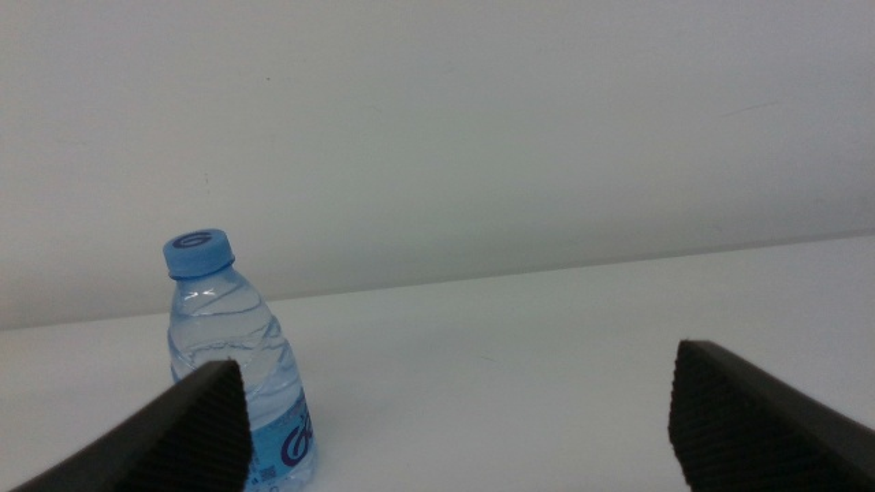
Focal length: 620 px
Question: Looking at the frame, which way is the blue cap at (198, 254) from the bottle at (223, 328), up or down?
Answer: up

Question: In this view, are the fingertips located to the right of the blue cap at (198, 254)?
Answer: Yes

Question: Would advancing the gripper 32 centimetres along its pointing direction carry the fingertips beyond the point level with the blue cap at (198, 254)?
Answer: Yes

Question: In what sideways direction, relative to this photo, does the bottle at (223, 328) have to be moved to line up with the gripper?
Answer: right

